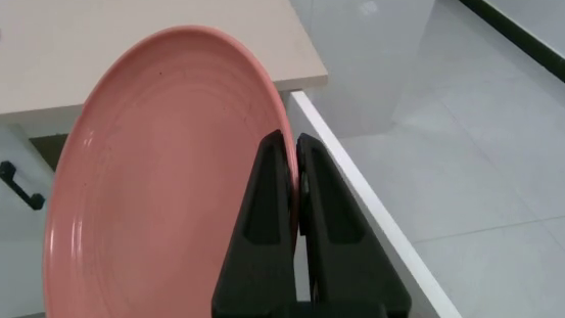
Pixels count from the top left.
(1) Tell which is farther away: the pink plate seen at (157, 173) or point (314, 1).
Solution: point (314, 1)
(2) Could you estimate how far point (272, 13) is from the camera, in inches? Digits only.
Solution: 21.1
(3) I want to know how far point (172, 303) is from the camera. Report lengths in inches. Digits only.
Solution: 5.9
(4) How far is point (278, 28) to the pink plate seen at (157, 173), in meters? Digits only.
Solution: 0.401
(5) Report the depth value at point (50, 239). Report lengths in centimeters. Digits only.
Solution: 17.9
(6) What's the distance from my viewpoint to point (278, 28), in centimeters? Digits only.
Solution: 50.8
